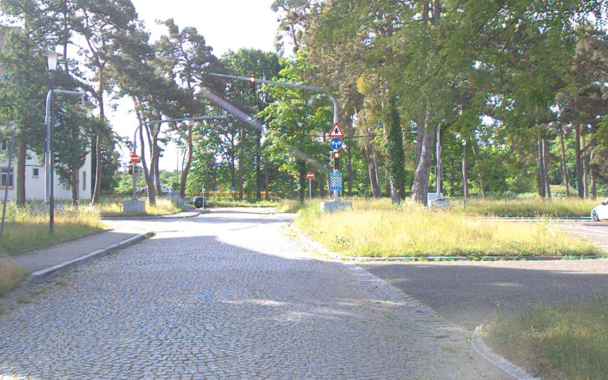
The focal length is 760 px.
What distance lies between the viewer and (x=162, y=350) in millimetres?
7405

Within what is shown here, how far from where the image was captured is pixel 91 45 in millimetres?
59519

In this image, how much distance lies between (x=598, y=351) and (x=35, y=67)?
162 feet

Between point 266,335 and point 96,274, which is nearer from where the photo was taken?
point 266,335

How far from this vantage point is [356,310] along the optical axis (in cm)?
1027

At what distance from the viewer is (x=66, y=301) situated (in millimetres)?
10946

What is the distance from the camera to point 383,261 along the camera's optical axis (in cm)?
1812

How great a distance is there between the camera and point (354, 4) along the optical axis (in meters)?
9.38

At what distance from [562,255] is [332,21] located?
1185 cm

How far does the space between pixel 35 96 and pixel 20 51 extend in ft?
9.70

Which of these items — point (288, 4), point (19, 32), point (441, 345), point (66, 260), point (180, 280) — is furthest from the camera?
point (19, 32)

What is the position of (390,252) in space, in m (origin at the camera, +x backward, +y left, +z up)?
(-19.06, -2.16, -1.47)

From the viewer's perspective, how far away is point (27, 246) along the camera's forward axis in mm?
19125

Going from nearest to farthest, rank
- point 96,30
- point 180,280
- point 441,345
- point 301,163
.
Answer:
point 441,345, point 180,280, point 96,30, point 301,163

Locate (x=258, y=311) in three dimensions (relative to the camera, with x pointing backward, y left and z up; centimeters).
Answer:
(-999, 60, -153)

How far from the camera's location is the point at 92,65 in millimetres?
52803

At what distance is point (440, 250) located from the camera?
1906 cm

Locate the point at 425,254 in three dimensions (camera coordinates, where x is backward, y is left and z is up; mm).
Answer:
(-18872, -3003, -1519)

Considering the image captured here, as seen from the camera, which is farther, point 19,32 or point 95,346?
point 19,32

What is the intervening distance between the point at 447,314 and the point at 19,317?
5694 mm

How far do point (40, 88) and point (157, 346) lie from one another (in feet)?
154

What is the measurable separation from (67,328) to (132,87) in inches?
1927

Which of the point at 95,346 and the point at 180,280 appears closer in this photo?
the point at 95,346
